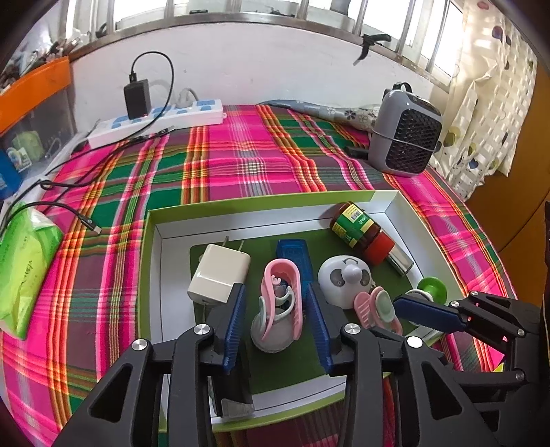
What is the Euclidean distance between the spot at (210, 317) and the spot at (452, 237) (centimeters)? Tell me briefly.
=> About 31.7 cm apart.
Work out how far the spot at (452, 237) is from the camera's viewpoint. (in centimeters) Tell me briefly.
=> Depth: 22.4 cm.
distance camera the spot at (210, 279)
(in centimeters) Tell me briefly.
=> It's 12.9 cm away.
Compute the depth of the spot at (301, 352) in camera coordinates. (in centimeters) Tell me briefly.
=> Its depth is about 12.5 cm.
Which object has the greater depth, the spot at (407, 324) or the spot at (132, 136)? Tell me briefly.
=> The spot at (132, 136).
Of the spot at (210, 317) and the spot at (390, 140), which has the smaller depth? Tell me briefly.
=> The spot at (210, 317), it seems.
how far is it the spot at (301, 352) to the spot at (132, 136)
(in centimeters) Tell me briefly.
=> They're about 37.7 cm apart.
